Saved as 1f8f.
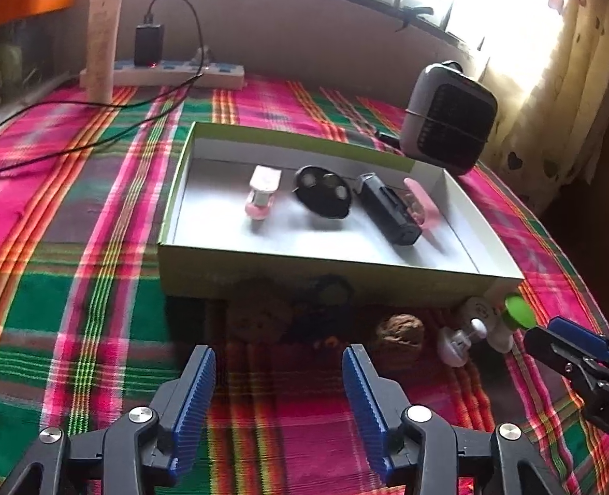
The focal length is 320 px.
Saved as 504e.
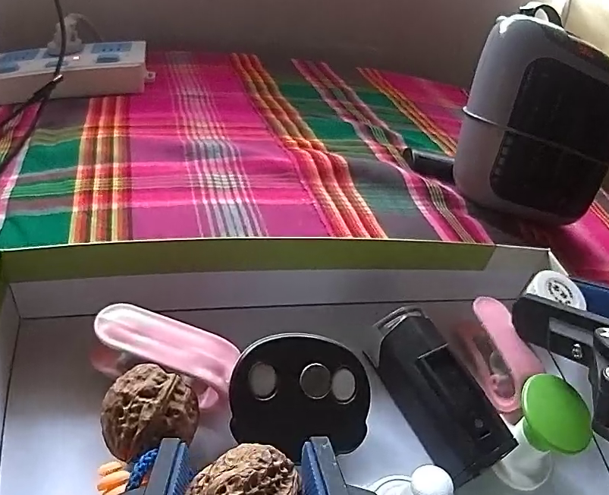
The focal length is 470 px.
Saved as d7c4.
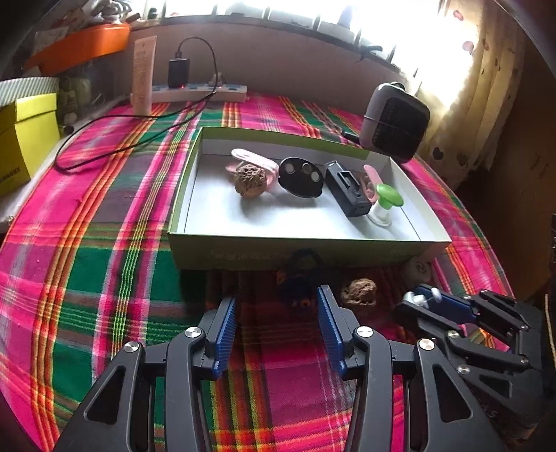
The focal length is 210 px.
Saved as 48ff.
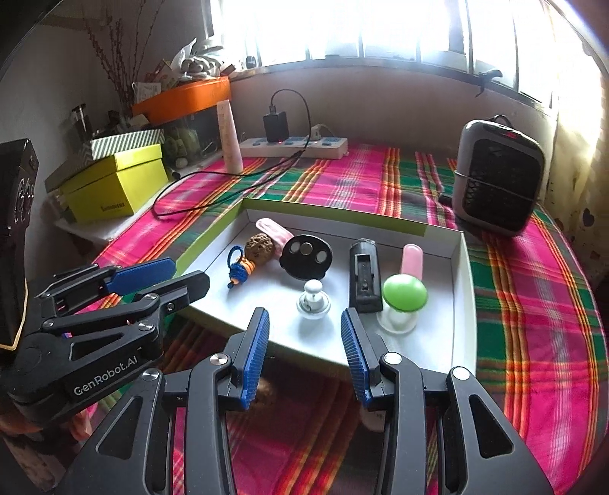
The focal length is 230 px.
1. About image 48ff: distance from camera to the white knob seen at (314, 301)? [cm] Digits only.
16.6
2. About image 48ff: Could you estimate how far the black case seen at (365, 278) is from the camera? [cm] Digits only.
17.6
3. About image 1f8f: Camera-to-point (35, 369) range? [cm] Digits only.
9.9
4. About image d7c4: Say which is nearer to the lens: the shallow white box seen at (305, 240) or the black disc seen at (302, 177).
shallow white box
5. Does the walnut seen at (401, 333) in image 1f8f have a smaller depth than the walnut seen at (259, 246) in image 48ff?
Yes.
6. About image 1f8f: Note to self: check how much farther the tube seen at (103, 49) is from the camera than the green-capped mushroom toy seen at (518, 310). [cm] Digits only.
8.1
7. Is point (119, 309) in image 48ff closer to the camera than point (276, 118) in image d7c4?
Yes.
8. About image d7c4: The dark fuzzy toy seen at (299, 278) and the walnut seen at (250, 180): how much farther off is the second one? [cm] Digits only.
3.8
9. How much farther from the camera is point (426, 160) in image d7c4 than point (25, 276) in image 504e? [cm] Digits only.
50.2
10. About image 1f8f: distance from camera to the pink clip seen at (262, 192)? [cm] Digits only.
19.5
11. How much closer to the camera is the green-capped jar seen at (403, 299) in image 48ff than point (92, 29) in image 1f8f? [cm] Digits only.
9.5
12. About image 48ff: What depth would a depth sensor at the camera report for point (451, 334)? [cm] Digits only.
14.8
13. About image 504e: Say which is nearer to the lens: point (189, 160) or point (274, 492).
point (274, 492)
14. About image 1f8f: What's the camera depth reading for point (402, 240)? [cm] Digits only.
23.2
